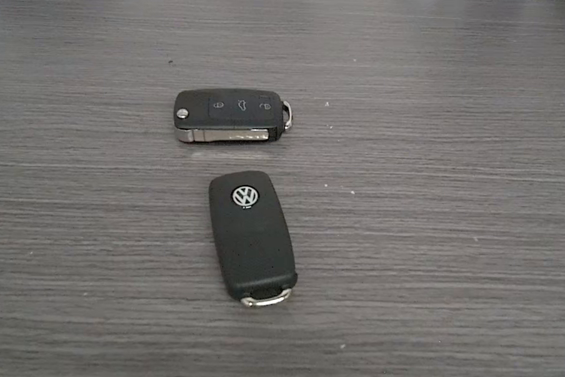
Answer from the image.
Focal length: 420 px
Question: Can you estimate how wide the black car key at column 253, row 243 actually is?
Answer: Somewhere near 34 mm.

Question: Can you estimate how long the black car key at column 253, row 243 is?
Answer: 66 mm or so.

